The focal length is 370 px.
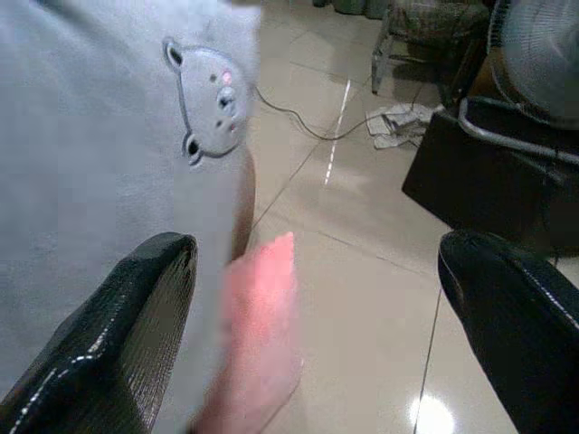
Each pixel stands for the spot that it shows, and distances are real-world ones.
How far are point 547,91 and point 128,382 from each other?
108.4 cm

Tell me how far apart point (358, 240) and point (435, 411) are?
468mm

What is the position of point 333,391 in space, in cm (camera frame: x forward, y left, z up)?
(79.0, -9.7, -38.8)

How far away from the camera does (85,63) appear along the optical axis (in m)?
0.162

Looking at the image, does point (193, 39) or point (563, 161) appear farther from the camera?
point (563, 161)

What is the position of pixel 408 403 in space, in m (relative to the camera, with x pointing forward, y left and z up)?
(0.788, -0.260, -0.414)

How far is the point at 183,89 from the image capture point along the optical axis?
212 millimetres

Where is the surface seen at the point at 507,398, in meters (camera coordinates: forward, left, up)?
(0.077, -0.046, -0.039)

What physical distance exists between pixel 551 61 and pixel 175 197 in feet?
3.176

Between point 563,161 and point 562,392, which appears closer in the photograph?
point 562,392

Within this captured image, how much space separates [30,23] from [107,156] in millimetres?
59

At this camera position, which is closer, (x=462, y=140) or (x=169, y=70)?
(x=169, y=70)

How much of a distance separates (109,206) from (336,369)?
759mm

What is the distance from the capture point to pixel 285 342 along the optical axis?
0.593 metres

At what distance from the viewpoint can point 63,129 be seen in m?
0.160

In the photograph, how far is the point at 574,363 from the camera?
2.39 inches

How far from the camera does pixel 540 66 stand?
0.851 m

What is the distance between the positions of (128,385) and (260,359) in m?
0.530

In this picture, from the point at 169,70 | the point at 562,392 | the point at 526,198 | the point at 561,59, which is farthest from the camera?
the point at 526,198

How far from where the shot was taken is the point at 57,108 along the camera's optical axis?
15.7 centimetres

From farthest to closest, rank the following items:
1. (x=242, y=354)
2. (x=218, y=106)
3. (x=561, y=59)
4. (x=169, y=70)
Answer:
(x=561, y=59)
(x=242, y=354)
(x=218, y=106)
(x=169, y=70)

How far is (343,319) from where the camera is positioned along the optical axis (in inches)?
35.64

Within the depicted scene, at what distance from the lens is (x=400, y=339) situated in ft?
2.906
